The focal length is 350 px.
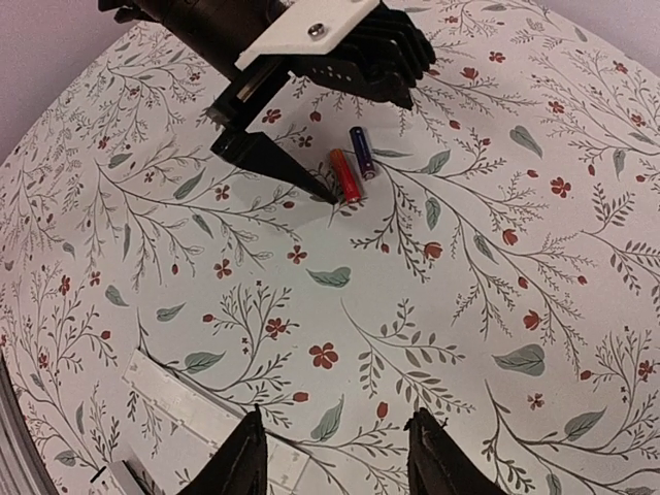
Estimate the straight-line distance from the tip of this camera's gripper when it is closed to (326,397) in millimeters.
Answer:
109

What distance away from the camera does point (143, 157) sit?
11.74 inches

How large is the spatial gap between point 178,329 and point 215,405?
6.1 cm

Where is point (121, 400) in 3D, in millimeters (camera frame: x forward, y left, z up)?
(215, 159, -117)

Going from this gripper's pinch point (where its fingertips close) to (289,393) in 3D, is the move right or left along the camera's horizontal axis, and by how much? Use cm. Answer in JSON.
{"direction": "left", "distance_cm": 2.7}

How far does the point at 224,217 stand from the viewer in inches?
10.00

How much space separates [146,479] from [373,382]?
0.18 metres

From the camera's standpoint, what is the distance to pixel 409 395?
0.19 meters

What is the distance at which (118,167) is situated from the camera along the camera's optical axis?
302mm

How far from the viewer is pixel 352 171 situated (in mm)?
247

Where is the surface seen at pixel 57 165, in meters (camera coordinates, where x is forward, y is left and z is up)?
(0.334, 0.338, 0.098)

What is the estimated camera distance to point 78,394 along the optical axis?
22.2 cm

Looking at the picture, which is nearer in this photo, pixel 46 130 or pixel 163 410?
pixel 163 410

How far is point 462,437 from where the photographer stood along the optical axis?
0.17 metres

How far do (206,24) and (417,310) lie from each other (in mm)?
202

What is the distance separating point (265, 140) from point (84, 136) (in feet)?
1.06

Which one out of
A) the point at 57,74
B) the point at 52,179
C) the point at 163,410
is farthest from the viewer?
the point at 57,74

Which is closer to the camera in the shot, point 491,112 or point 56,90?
point 491,112

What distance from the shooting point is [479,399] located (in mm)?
178

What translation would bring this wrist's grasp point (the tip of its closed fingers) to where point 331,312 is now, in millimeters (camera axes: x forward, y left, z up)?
(120, 1, 11)

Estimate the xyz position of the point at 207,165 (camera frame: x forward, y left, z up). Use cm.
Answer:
(27.6, 10.3, 6.6)

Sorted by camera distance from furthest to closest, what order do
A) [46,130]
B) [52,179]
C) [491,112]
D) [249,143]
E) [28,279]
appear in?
[46,130]
[52,179]
[28,279]
[491,112]
[249,143]

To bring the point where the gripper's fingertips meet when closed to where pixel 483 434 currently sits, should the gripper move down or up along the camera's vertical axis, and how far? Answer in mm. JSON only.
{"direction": "down", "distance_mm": 57}

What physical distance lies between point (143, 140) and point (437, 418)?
1.135 ft

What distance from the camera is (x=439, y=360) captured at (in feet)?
0.63

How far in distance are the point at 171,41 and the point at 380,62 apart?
40.3cm

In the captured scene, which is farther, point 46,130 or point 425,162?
point 46,130
